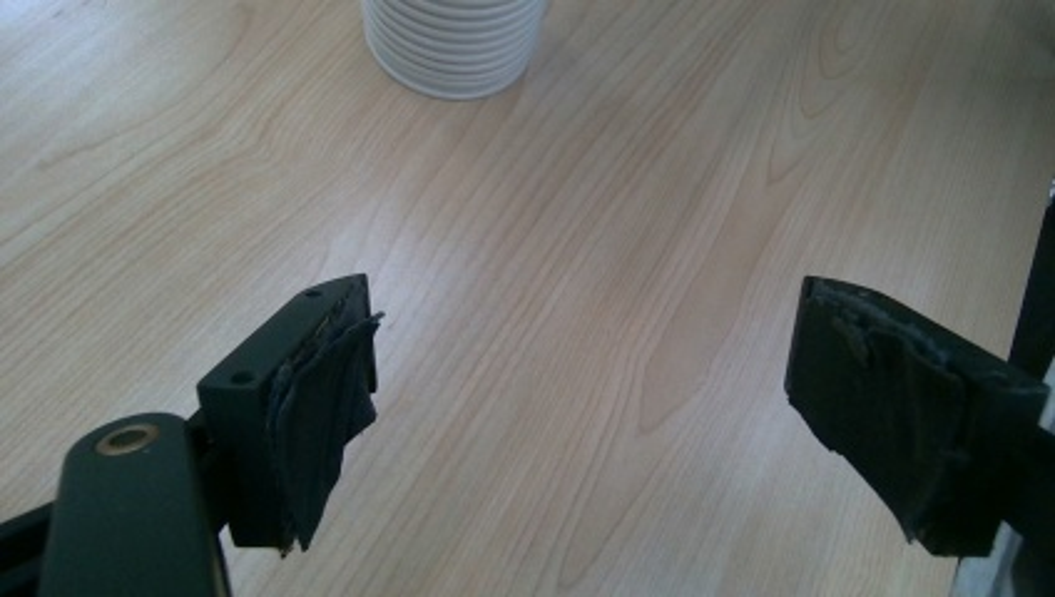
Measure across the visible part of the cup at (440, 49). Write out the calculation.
Actual size ≈ 6.5 cm
Opposite edges: (371, 49), (533, 49)
Size in pixels = 533 - 371 = 162 px
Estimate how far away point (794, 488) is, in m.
0.197
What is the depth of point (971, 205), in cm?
25.8
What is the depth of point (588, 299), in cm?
20.6
